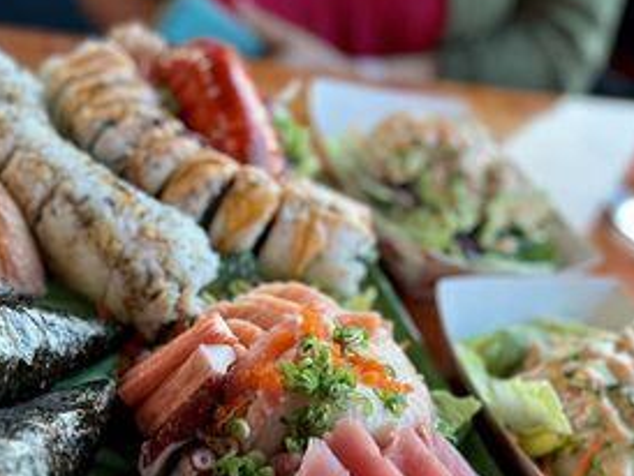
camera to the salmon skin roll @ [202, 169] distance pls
56.1 centimetres
